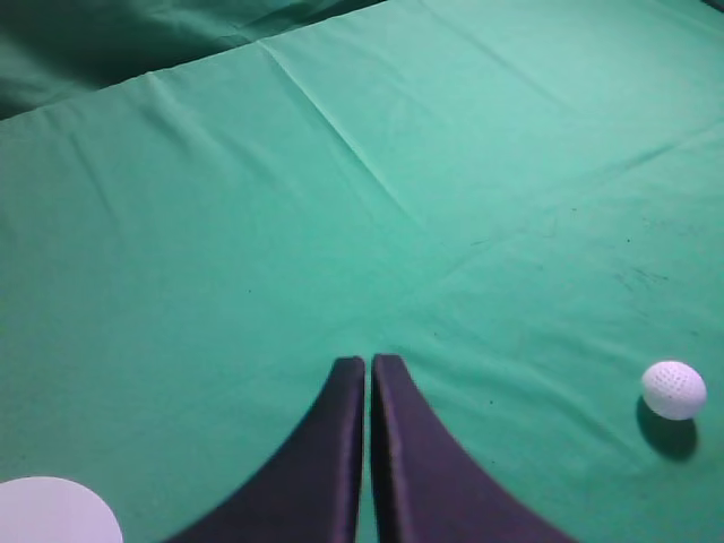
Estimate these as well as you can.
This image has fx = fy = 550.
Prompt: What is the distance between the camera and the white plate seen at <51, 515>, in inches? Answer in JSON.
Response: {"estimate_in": 13.4}

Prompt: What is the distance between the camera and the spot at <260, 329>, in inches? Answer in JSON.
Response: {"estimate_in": 16.8}

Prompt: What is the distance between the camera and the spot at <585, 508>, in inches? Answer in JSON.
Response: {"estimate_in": 14.3}

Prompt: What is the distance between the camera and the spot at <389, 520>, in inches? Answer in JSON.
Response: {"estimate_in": 2.9}

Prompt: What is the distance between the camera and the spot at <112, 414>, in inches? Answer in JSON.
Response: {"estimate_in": 15.1}

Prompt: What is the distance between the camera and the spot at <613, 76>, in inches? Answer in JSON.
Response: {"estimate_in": 24.7}

